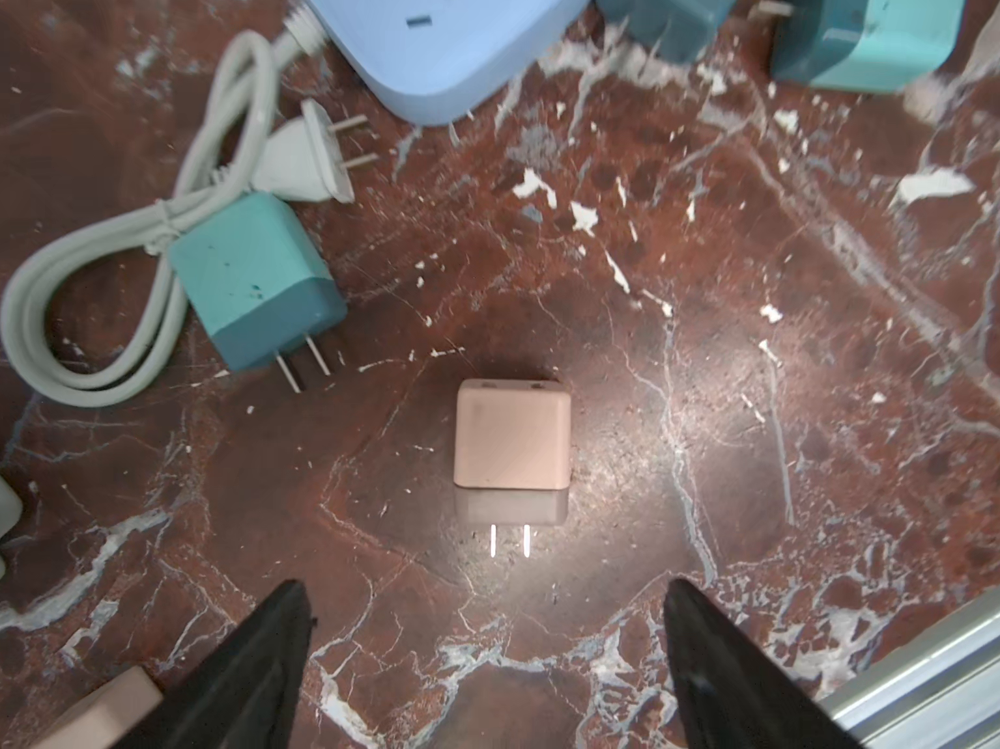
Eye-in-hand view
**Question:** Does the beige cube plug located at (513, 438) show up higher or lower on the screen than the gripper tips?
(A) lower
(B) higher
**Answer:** (B) higher

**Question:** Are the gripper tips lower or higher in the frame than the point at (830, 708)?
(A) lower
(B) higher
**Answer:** (B) higher

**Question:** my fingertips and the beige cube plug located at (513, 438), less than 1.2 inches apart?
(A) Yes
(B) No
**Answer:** (B) No

